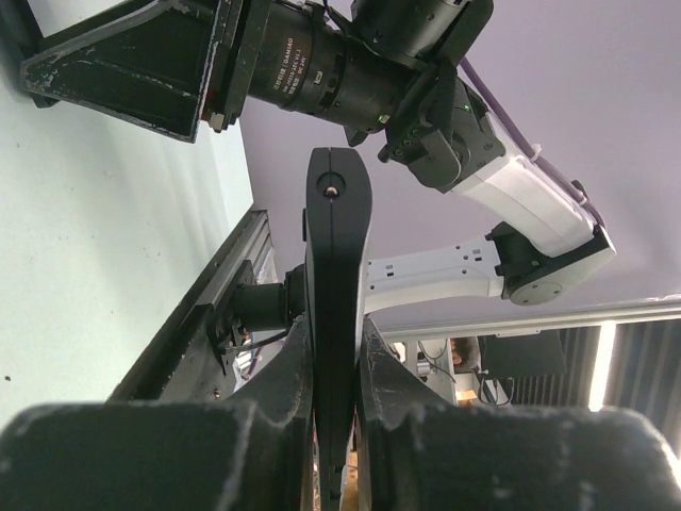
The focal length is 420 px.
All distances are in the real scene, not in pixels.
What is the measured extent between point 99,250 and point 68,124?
82 millimetres

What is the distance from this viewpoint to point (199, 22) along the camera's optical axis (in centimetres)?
20.3

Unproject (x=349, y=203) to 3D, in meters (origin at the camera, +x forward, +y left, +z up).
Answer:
(0.082, -0.001, 0.011)

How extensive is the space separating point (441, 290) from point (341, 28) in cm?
31.9

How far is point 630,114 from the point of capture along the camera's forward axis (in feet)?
2.488

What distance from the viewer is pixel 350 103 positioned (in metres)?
0.270

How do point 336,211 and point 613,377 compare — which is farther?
point 613,377

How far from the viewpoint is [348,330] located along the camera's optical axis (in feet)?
0.291

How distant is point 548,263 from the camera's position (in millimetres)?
443

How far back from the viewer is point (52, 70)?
20.0 cm

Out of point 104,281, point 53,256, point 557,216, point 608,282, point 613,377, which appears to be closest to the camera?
point 53,256

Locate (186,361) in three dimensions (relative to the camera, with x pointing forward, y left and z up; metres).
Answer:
(0.393, 0.150, -0.097)

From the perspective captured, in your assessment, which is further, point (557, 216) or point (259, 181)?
point (259, 181)

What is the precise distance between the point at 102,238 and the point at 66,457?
11.30 inches

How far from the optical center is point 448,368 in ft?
3.601

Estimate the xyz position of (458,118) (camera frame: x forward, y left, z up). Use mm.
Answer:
(287, -79, 97)

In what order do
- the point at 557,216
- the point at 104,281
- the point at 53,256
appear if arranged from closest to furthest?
the point at 53,256 → the point at 104,281 → the point at 557,216

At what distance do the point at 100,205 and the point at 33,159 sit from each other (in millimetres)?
61

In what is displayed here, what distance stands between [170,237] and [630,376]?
11.094ft

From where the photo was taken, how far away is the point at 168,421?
3.8cm

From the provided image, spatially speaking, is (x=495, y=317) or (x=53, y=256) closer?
(x=53, y=256)

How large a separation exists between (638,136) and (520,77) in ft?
0.861

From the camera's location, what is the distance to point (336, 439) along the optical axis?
103 mm
